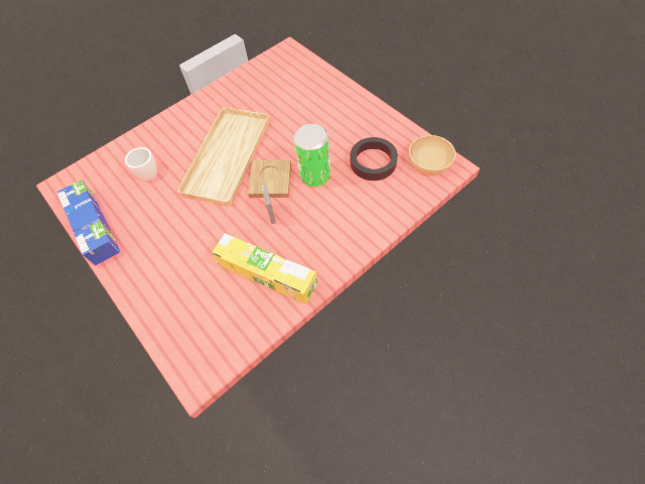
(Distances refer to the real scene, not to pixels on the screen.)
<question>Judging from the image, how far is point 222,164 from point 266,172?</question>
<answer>~4.3 in</answer>
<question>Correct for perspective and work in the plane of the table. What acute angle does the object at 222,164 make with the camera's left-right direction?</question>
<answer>~75 degrees</answer>
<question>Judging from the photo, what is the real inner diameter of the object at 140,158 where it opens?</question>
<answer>~1.9 in</answer>
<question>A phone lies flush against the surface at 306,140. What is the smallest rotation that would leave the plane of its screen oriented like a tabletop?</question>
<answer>~1 degree</answer>
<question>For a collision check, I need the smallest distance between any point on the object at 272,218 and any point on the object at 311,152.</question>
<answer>~3.2 in</answer>
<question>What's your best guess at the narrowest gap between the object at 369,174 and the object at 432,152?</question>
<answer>~0.9 in</answer>
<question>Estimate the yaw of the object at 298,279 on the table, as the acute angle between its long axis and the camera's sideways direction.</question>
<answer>~26 degrees</answer>
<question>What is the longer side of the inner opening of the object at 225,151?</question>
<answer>~9.9 in</answer>
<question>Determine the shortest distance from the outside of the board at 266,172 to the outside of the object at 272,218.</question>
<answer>~0.7 in</answer>
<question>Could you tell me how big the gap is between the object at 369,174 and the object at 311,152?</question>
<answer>~1.8 in</answer>
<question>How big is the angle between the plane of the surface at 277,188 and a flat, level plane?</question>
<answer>~1 degree</answer>
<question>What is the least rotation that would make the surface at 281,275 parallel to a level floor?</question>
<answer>~0 degrees</answer>
